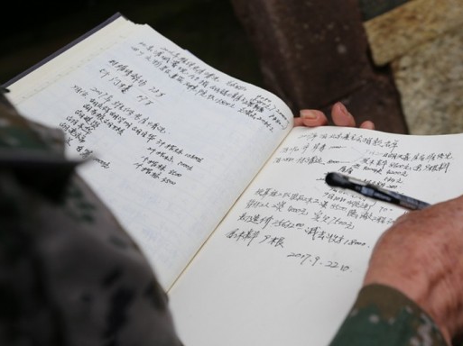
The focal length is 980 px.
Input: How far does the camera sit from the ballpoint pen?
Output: Judging by eye, the ballpoint pen is 87.1 cm from the camera.
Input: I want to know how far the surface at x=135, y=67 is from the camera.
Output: The surface at x=135, y=67 appears at a camera distance of 99.8 cm.
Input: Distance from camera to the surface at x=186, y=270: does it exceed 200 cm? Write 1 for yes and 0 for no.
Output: 0
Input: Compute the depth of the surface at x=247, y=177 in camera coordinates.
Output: The distance from the camera to the surface at x=247, y=177 is 96.0 cm.
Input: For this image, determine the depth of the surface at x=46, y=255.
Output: The surface at x=46, y=255 lies at roughly 60.0 cm from the camera.
